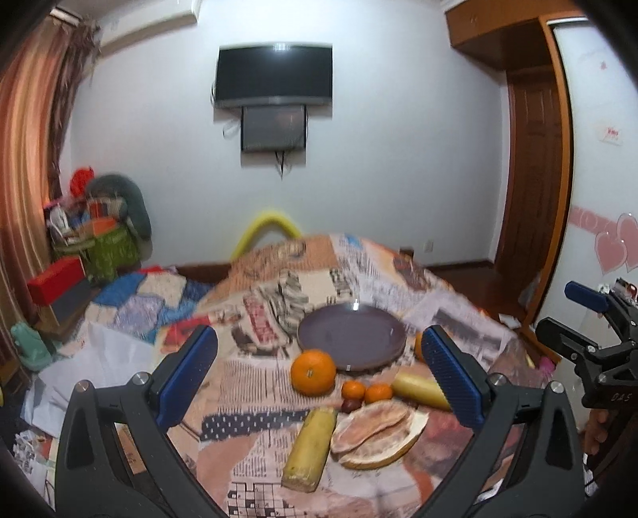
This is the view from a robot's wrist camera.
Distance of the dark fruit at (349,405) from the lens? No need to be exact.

Close to 11 in.

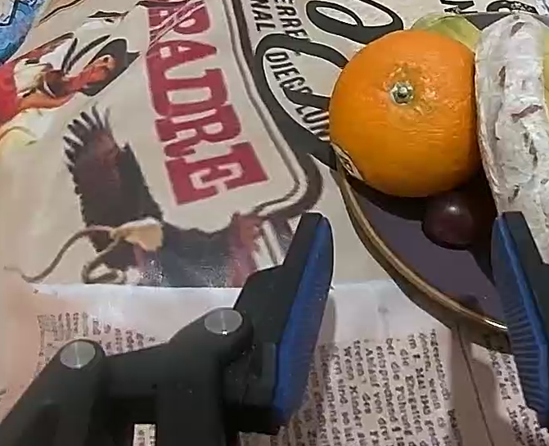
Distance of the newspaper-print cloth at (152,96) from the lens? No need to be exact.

Close to 9 in.

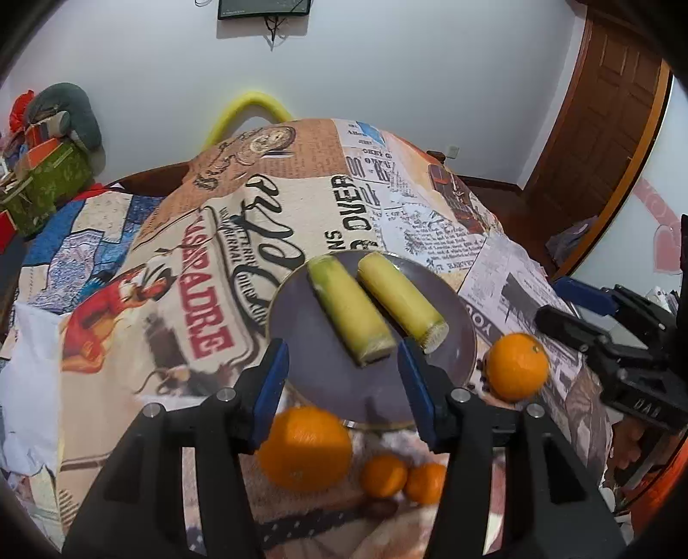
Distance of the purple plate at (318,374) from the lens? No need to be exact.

Close to 8 in.

